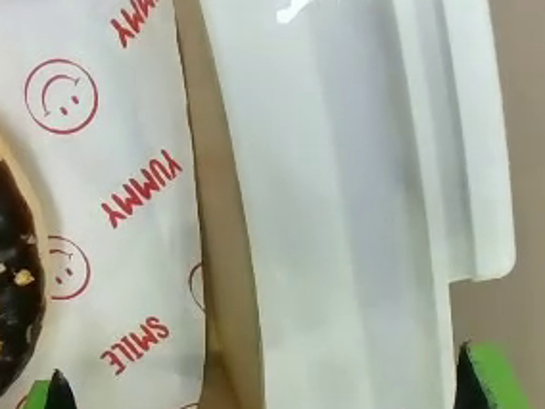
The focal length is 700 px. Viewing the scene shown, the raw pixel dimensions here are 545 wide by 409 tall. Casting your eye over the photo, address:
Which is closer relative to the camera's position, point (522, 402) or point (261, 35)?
point (522, 402)

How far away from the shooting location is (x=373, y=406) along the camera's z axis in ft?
0.60

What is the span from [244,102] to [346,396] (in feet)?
0.28

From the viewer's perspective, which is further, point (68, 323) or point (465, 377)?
point (68, 323)

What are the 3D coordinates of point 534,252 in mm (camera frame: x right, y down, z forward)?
(71, 13, 179)

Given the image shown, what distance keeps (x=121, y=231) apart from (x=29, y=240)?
1.04 inches

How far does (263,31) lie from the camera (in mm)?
149

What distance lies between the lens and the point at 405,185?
160 millimetres

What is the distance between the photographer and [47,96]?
152mm

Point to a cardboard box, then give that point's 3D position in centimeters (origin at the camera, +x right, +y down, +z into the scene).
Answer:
(225, 262), at (-1.1, 1.4, 16.3)

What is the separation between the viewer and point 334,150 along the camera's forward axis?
15.9 centimetres

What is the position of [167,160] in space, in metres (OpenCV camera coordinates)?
(-0.024, -0.010, 0.159)

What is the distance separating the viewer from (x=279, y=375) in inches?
7.09

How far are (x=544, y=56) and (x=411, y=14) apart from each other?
0.159 feet

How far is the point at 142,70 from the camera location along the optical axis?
0.15 metres

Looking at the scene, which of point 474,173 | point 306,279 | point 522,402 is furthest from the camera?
point 306,279

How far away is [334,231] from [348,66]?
0.130ft

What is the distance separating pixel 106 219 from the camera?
16.3 centimetres
